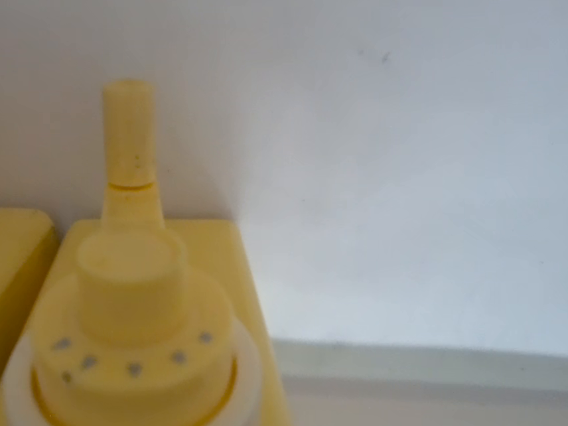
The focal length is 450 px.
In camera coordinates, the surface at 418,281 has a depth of 14.3 centimeters.
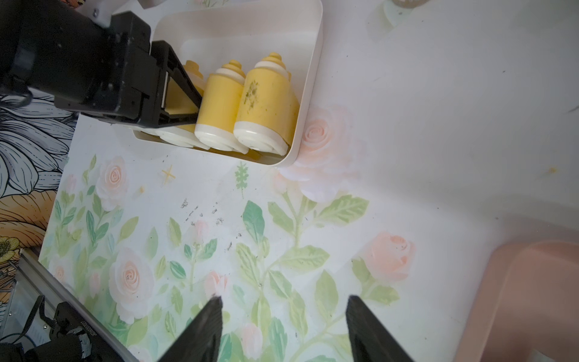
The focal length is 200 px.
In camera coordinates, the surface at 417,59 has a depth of 21.6 centimeters.
